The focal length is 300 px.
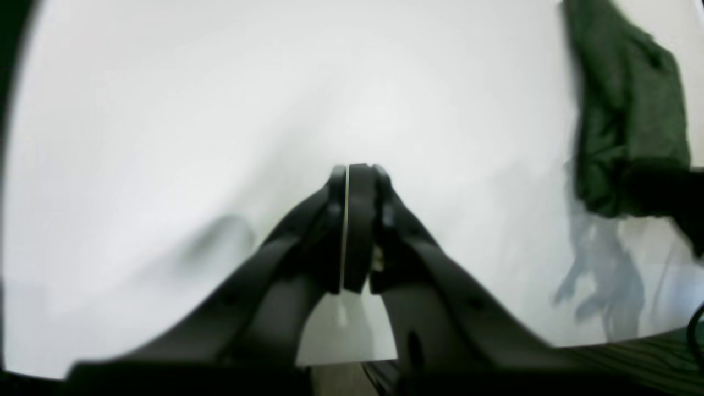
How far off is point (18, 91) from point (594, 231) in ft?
1.457

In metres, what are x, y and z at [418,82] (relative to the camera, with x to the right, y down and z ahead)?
(0.045, -0.087, 0.221)

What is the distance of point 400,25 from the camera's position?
212 mm

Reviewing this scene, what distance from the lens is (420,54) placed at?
22.0 centimetres

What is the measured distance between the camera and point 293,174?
0.189m

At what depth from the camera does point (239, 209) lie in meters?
0.176

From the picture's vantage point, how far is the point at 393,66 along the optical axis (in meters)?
0.212

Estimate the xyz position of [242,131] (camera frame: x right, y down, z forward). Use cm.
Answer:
(-6.8, -4.1, 17.5)

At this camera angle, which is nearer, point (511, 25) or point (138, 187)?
point (138, 187)

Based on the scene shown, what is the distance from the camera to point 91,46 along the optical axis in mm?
144

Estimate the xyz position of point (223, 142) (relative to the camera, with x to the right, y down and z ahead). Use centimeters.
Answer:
(-7.7, -3.4, 17.1)

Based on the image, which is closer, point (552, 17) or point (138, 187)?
point (138, 187)

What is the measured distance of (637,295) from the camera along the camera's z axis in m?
0.336

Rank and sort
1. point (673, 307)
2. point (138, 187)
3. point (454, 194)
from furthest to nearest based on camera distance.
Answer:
point (673, 307)
point (454, 194)
point (138, 187)

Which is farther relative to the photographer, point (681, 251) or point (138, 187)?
point (681, 251)

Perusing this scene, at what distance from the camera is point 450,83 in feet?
0.759

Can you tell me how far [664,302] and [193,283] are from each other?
0.510m

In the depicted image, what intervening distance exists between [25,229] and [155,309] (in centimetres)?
7.0

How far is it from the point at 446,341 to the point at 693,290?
1.776 feet

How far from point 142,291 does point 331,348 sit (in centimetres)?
11.7

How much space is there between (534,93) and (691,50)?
328mm

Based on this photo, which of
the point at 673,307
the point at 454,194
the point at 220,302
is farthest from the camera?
the point at 673,307

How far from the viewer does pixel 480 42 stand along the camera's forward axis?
241 millimetres
